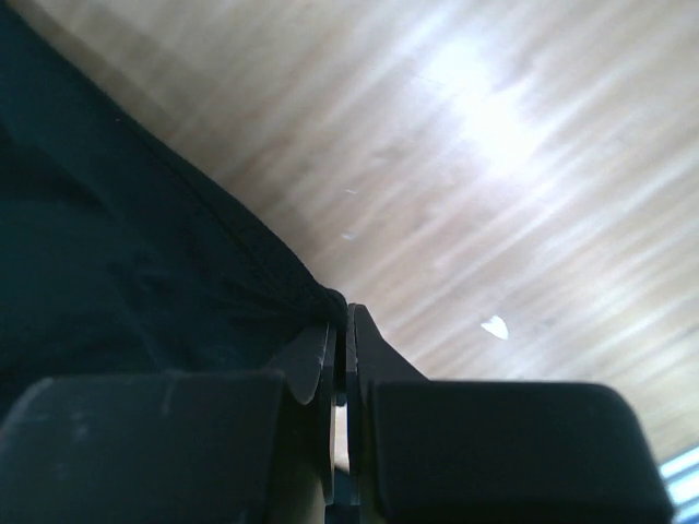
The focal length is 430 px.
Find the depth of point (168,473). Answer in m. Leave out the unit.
0.030

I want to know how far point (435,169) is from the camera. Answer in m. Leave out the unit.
0.181

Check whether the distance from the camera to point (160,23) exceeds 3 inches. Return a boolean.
true

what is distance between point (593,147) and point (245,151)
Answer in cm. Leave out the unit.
14.6

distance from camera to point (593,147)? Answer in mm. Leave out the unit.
178

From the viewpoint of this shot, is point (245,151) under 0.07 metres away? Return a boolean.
false

